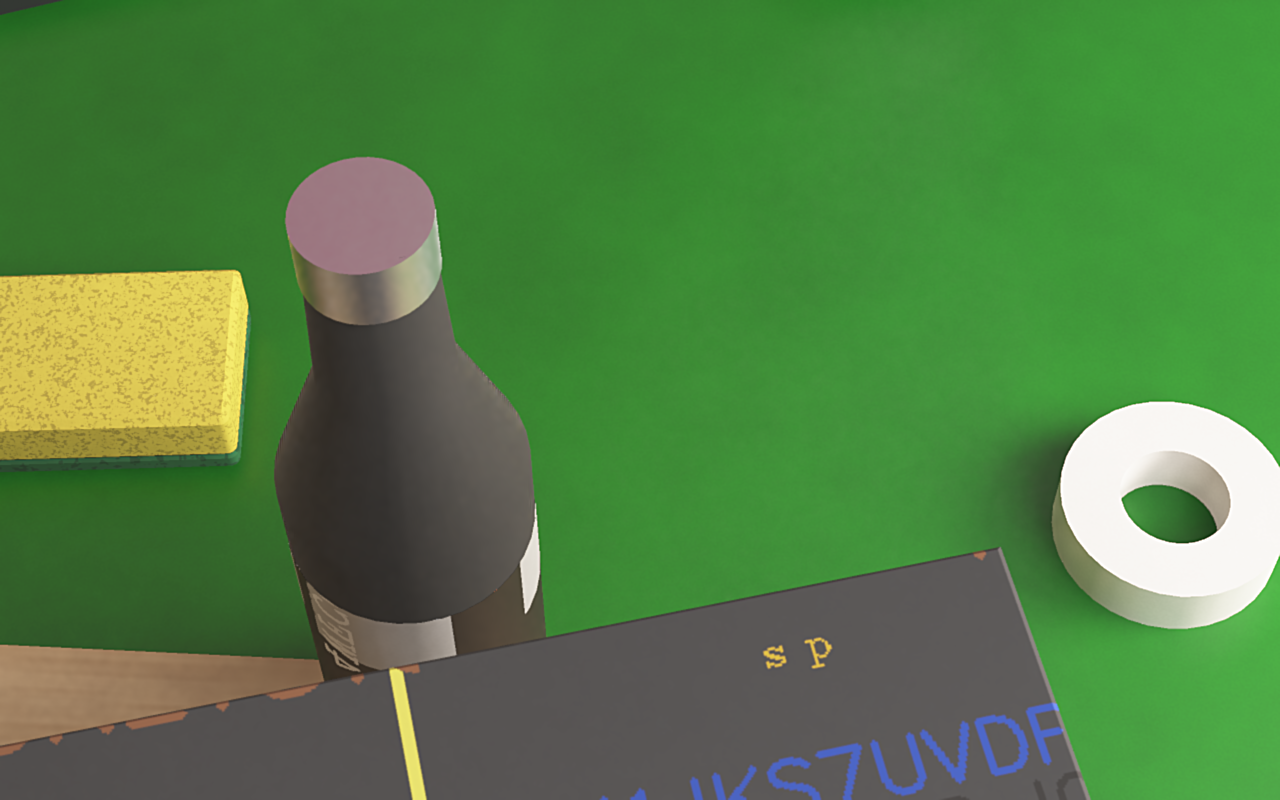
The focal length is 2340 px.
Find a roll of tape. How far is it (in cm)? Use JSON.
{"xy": [1145, 561], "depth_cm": 66.9}
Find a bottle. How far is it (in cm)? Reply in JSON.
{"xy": [398, 442], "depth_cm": 50.8}
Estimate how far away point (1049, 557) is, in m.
0.692
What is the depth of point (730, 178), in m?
0.773
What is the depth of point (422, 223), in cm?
46.9
